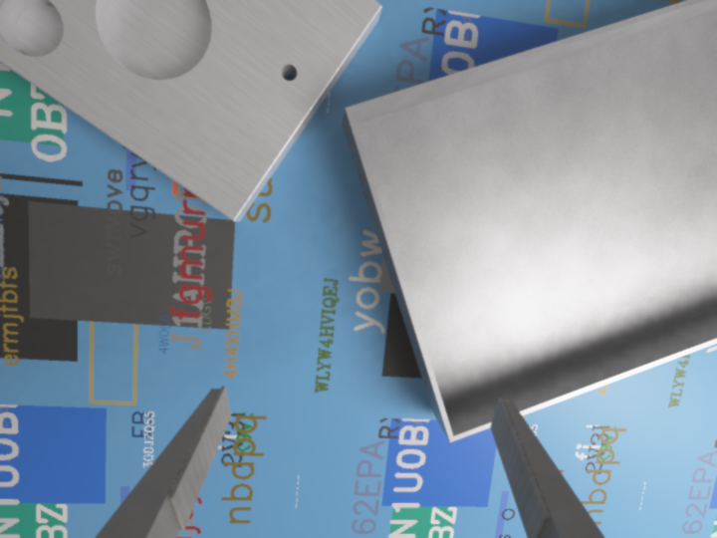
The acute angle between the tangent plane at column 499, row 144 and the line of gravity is 90°.
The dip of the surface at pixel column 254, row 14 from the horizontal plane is 0°.
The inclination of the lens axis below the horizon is 81°.
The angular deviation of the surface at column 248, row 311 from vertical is 90°.
